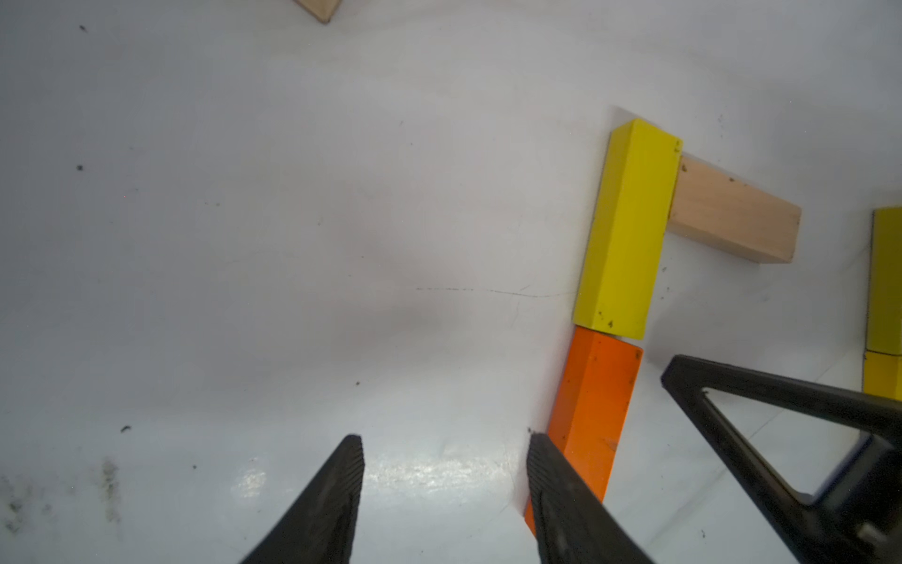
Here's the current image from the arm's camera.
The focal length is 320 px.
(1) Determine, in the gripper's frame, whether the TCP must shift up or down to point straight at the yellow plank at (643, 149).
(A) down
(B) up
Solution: B
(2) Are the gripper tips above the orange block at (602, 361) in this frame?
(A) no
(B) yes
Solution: A
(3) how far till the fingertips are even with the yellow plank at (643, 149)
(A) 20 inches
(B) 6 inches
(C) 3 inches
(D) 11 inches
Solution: C
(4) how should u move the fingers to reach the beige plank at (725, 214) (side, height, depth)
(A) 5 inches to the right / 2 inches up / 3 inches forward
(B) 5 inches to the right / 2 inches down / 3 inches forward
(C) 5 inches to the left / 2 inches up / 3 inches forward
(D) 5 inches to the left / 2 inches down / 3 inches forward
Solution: A
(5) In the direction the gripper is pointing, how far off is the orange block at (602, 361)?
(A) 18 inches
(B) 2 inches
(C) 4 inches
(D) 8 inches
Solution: B
